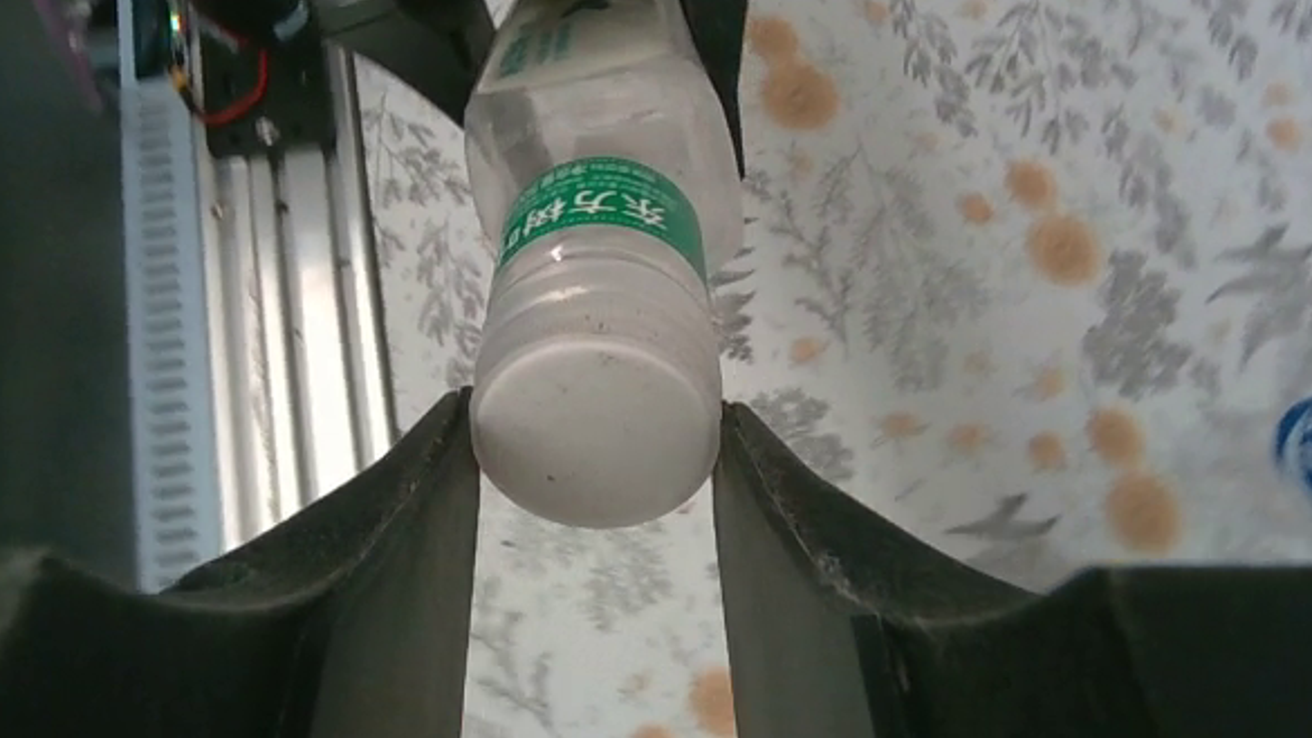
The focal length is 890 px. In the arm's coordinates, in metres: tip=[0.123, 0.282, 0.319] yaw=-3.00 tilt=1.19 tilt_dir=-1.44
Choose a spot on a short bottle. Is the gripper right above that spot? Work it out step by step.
Short bottle: at (599, 144)
Going straight down, the gripper lands at: (601, 417)
Gap right in the image ~ -0.001 m
Gap up in the image ~ 0.063 m
Image right, in the arm's axes = (cos(yaw), sin(yaw)) = (cos(-3.00), sin(-3.00)) = (-0.990, -0.141)
Image up, in the arm's axes = (-sin(yaw), cos(yaw)) = (0.141, -0.990)
Move = gap right * image right + gap up * image up = -0.001 * (-0.990, -0.141) + 0.063 * (0.141, -0.990) = (0.010, -0.062) m
Goal = tip + move = (0.123, 0.282) + (0.010, -0.062) = (0.133, 0.220) m
Length of the move = sqrt(0.010**2 + (-0.062)**2) = 0.063 m
Lined up (within 0.02 m)? 0.063 >= 0.02, so no
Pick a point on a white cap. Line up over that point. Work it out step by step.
White cap: at (595, 413)
Going straight down, the gripper lands at: (601, 417)
Gap right in the image ~ -0.001 m
Gap up in the image ~ -0.003 m
Image right, in the arm's axes = (cos(yaw), sin(yaw)) = (cos(-3.00), sin(-3.00)) = (-0.990, -0.141)
Image up, in the arm's axes = (-sin(yaw), cos(yaw)) = (0.141, -0.990)
Move = gap right * image right + gap up * image up = -0.001 * (-0.990, -0.141) + (-0.003) * (0.141, -0.990) = (0.001, 0.003) m
Goal = tip + move = (0.123, 0.282) + (0.001, 0.003) = (0.124, 0.285) m
Length of the move = sqrt(0.001**2 + 0.003**2) = 0.003 m
Already lined up (within 0.02 m)? 0.003 < 0.02, so yes
